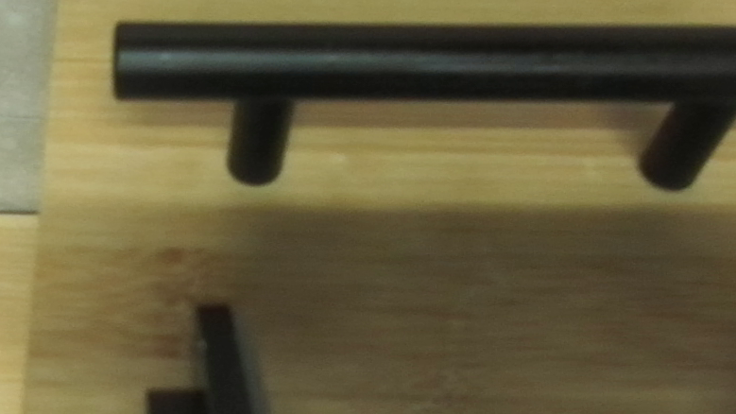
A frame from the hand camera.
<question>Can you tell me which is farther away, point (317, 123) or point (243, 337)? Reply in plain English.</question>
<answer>Of point (317, 123) and point (243, 337), the one farther from the camera is point (317, 123).</answer>
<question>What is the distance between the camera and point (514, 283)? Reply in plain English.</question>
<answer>Point (514, 283) appears at a camera distance of 17.7 cm.</answer>
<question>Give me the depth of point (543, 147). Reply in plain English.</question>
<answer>The estimated depth of point (543, 147) from the camera is 19.5 cm.</answer>
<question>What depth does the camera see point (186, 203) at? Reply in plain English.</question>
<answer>Point (186, 203) lies at roughly 17.5 cm from the camera.</answer>
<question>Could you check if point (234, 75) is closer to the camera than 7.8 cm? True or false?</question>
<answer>false</answer>
